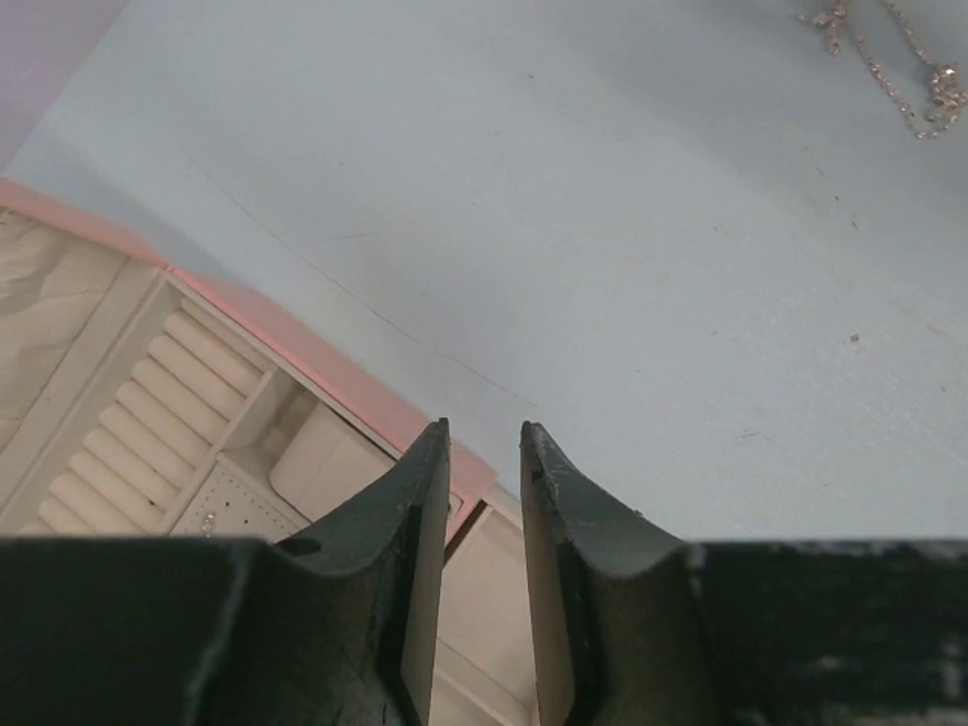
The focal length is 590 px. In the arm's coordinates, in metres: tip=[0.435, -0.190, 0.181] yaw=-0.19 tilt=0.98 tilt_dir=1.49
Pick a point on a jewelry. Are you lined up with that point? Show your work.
Jewelry: at (943, 99)
Going straight down, the gripper lands at: (536, 428)
Offset right in the image ≈ 0.204 m
Offset up in the image ≈ 0.160 m
Image right, in the arm's axes = (cos(yaw), sin(yaw)) = (cos(-0.19), sin(-0.19)) = (0.982, -0.189)
Image up, in the arm's axes = (-sin(yaw), cos(yaw)) = (0.189, 0.982)
Move = offset right × image right + offset up × image up = 0.204 × (0.982, -0.189) + 0.160 × (0.189, 0.982) = (0.231, 0.119) m
Goal = tip + move = (0.435, -0.190) + (0.231, 0.119) = (0.666, -0.071) m
Distance to move = √(0.231² + 0.119²) = 0.260 m
Lined up (within 0.02 m)? 0.260 ≥ 0.02, so no
